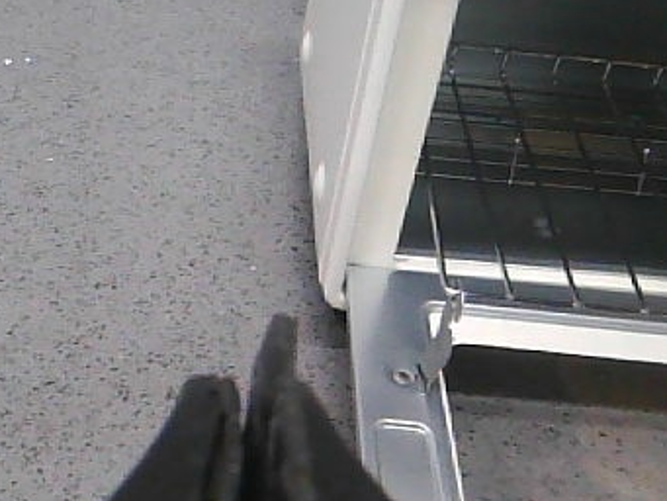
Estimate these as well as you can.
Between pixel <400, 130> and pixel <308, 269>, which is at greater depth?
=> Pixel <308, 269>
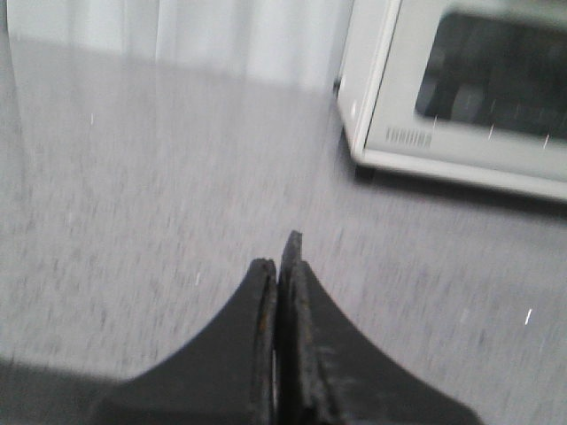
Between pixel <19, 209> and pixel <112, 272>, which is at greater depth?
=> Pixel <19, 209>
